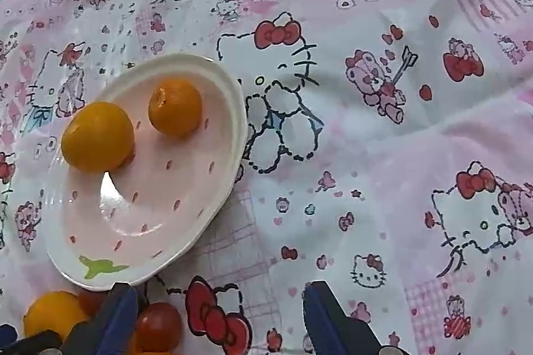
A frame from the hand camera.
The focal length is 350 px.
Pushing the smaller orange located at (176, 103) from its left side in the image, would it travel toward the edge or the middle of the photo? the middle
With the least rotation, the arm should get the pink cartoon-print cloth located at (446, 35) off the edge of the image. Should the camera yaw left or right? left
